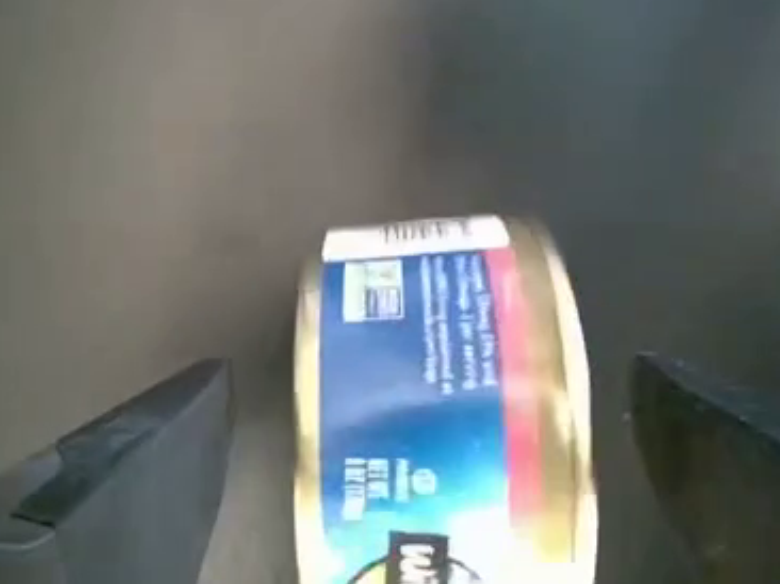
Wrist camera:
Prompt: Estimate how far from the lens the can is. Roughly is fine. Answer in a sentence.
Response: I'd say 10 centimetres.

